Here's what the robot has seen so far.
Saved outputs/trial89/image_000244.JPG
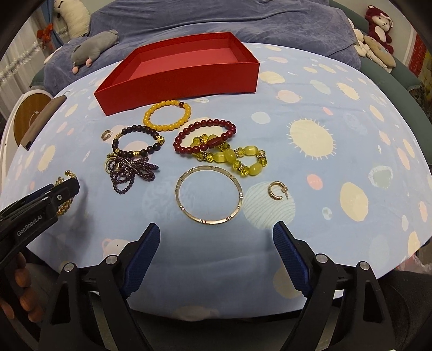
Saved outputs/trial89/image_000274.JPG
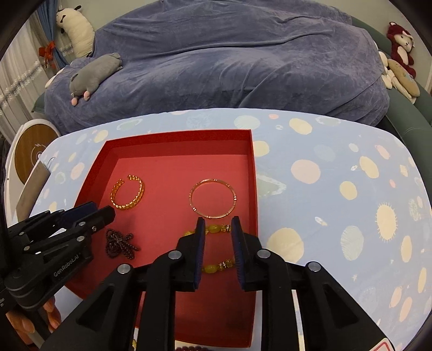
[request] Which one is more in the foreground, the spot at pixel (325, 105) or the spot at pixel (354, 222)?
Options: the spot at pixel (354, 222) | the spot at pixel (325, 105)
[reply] the spot at pixel (354, 222)
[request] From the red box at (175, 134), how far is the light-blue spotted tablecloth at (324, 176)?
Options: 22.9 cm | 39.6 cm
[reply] 22.9 cm
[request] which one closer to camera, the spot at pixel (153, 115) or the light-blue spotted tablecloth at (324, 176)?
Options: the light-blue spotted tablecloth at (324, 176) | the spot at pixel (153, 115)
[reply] the light-blue spotted tablecloth at (324, 176)
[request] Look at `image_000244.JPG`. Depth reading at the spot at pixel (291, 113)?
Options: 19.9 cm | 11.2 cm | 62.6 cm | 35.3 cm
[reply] 19.9 cm
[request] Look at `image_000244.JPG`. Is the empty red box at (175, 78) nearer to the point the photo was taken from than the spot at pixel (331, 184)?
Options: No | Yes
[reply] No
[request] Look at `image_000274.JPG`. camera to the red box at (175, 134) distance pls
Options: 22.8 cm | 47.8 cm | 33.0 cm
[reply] 22.8 cm
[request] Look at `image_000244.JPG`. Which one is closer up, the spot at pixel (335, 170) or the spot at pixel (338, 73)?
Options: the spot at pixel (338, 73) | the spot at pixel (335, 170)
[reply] the spot at pixel (335, 170)
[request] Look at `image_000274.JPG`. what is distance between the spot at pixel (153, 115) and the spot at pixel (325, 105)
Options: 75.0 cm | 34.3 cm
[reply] 75.0 cm
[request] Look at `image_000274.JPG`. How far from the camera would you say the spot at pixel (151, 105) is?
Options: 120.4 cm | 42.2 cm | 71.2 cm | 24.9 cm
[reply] 71.2 cm
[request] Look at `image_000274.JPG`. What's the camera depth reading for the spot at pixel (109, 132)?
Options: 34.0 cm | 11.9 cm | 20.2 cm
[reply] 34.0 cm
